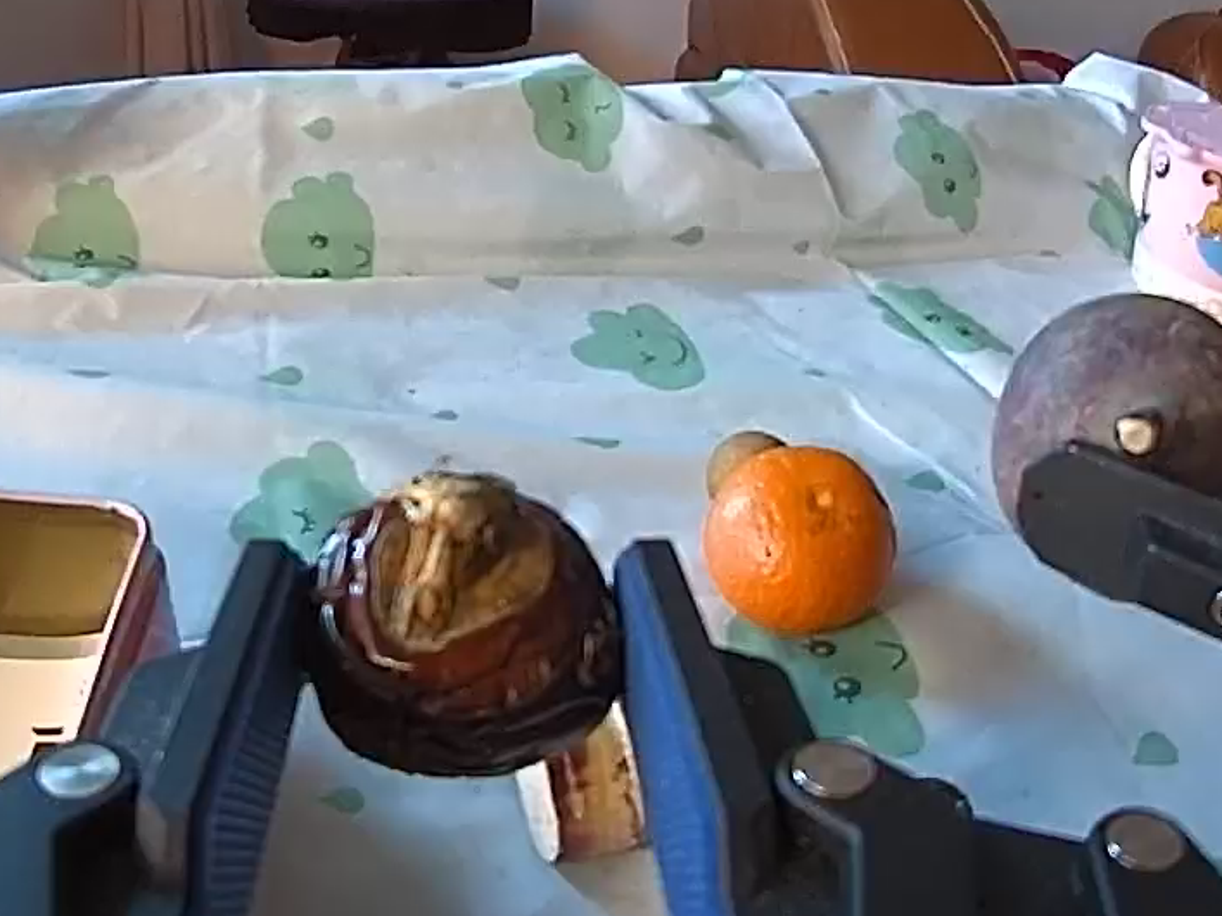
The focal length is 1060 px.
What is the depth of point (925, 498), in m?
0.282
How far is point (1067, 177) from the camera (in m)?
0.475
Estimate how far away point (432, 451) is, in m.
0.300
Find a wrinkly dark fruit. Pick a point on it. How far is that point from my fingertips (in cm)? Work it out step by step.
Where the fingertips would meet: at (456, 578), depth: about 13.1 cm
Wrinkly dark fruit: at (464, 645), depth: about 10.5 cm
Ahead = object depth - fingertip depth = 10.5 - 13.1 = -2.6 cm
Right of the fingertips: about 0.1 cm
Down from the fingertips: about 0.0 cm
Total distance = sqrt(ahead^2 + right^2 + down^2) = sqrt((-2.6)^2 + 0.1^2 + 0.0^2) = 2.6 cm
